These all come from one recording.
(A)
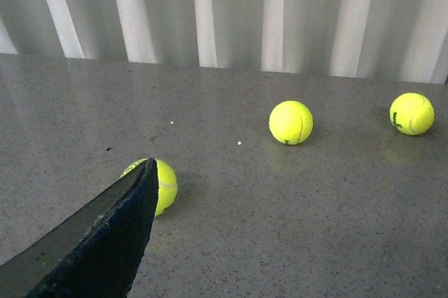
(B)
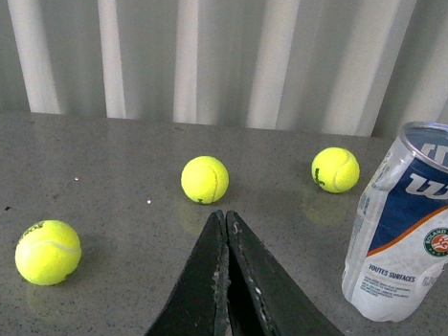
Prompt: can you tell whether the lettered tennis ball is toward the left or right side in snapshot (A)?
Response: right

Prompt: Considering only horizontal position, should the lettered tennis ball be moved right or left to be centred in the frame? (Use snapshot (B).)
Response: right

